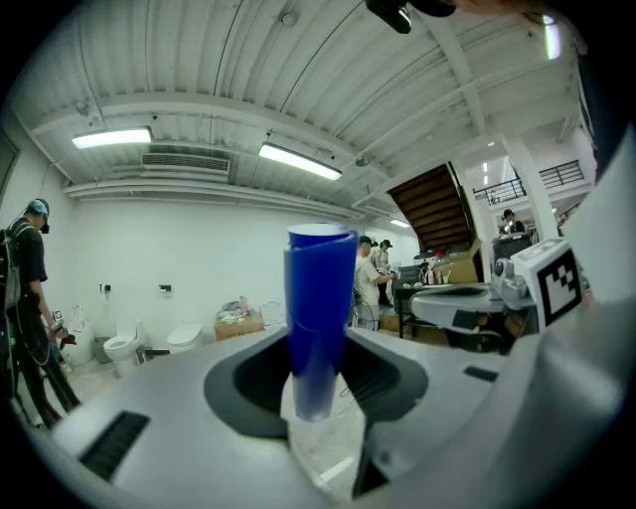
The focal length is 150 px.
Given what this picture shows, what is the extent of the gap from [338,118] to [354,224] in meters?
2.952

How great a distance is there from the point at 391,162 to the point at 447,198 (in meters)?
1.513

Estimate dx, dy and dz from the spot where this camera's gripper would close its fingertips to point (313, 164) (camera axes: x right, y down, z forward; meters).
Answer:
(-0.052, -1.201, 1.624)

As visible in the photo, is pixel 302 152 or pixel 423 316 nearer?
pixel 423 316

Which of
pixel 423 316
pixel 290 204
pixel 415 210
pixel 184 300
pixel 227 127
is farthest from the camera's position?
pixel 415 210

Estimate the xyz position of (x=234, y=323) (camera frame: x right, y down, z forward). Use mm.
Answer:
(-944, 788, 1492)

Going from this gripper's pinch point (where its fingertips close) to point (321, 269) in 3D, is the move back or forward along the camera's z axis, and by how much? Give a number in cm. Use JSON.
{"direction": "back", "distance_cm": 4.1}

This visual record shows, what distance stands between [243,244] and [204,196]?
1.094 metres

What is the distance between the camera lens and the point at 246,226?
250.4cm

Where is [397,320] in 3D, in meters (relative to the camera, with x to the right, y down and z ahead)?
(1.499, 1.240, 2.479)

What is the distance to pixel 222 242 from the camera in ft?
7.311

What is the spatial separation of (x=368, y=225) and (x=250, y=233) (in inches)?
136.36

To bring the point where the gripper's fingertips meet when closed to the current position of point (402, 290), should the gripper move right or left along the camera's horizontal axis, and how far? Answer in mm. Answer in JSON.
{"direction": "right", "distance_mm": 1126}

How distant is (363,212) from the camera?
3.775 m

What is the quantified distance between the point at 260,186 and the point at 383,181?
243.7 cm

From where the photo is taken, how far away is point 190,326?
165.5 cm

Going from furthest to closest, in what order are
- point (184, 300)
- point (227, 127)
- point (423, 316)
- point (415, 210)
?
point (415, 210) > point (184, 300) > point (227, 127) > point (423, 316)

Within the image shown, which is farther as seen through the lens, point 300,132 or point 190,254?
point 190,254

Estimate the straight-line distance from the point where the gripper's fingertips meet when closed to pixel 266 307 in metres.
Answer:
2.404

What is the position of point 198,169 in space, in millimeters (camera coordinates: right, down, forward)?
(-1594, -1146, 1537)

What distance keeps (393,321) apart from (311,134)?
3.253 meters

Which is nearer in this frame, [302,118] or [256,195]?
[302,118]

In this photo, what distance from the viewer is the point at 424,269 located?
2252 millimetres

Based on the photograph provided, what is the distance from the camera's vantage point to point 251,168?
6.918 ft

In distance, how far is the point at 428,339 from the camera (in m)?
1.819

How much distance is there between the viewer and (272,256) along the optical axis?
269.5 centimetres

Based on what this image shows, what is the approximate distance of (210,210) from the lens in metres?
2.172
